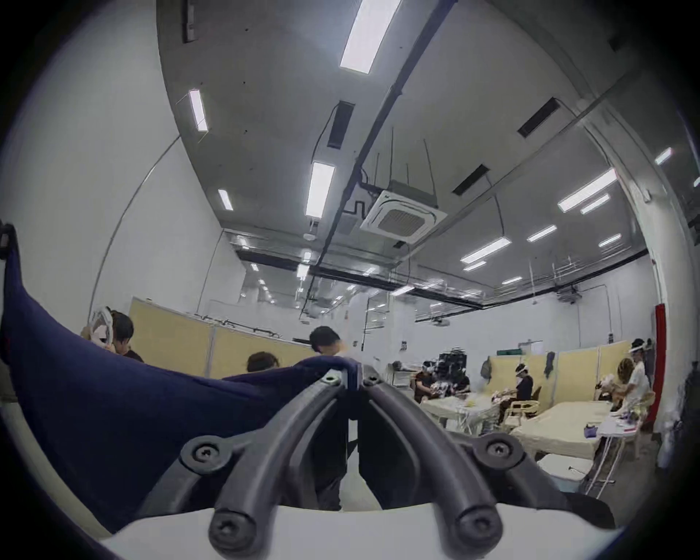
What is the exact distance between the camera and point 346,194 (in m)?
3.105

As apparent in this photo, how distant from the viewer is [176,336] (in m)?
1.413

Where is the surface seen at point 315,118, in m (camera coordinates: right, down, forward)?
(-0.676, -3.208, 3.264)

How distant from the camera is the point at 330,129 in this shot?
11.608ft

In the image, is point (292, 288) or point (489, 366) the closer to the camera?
point (489, 366)

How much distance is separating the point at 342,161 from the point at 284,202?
231.5 cm

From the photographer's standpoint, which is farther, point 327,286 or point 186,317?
point 327,286

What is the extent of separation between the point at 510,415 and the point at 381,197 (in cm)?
379.2

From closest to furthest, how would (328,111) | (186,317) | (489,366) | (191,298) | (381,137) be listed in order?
(186,317)
(191,298)
(328,111)
(381,137)
(489,366)

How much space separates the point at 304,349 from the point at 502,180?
400.1cm

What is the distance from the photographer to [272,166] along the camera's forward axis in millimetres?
4500

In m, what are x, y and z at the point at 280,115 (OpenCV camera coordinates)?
(-1.403, -3.323, 3.176)

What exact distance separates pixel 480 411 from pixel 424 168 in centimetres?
499.7

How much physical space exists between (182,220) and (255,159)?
10.398ft

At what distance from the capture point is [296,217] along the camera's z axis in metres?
6.357

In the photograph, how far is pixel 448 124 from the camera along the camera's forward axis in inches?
115.25

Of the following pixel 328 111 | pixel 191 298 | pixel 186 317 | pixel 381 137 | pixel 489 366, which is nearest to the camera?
pixel 186 317

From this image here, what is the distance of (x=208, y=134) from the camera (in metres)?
3.399

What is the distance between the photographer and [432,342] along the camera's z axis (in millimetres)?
7309

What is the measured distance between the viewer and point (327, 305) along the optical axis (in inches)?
276.67

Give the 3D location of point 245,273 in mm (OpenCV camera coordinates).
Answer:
(-3143, -200, 5719)

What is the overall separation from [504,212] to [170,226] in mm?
7245

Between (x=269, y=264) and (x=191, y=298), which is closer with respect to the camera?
(x=191, y=298)
